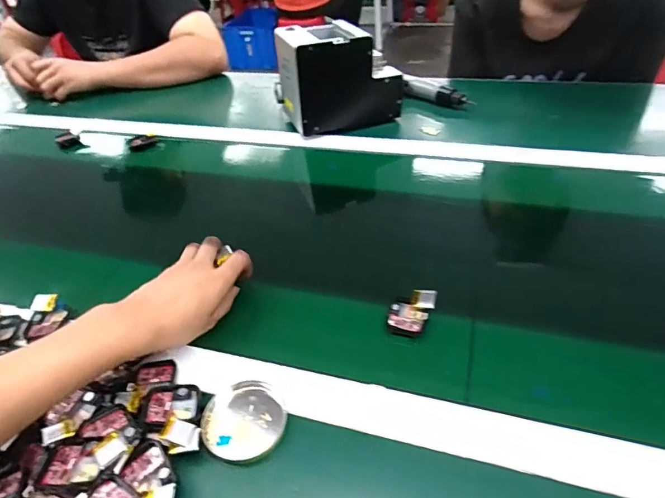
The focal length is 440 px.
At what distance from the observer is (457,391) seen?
37.3 centimetres

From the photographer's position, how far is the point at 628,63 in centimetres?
87.0

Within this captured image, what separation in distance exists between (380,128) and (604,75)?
502 millimetres

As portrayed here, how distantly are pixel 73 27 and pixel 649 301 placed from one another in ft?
5.152

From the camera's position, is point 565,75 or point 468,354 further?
point 565,75

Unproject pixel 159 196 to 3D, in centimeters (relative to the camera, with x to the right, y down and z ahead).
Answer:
(-52.9, -16.2, 134.6)

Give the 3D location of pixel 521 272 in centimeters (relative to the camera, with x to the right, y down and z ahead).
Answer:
(48.0, 5.9, 111.9)

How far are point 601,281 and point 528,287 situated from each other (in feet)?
0.535

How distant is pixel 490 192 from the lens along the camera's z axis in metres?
0.912

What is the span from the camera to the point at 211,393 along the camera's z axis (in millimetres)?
368

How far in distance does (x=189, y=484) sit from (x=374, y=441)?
0.461 ft

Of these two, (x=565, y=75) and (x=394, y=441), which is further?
(x=565, y=75)

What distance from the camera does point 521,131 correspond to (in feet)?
3.135

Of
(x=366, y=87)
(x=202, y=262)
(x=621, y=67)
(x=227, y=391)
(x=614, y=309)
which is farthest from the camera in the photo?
(x=614, y=309)

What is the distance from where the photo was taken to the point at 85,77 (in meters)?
0.948

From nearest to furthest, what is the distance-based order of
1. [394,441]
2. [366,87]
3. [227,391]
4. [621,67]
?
[394,441]
[227,391]
[366,87]
[621,67]

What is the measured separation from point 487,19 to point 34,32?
114.5cm

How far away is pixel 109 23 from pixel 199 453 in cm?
116.1

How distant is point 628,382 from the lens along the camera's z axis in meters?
0.350

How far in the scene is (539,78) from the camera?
0.900 m

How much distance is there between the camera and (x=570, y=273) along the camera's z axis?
1047 mm

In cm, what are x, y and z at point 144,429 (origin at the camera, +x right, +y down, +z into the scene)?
(-14.7, 14.1, 34.3)
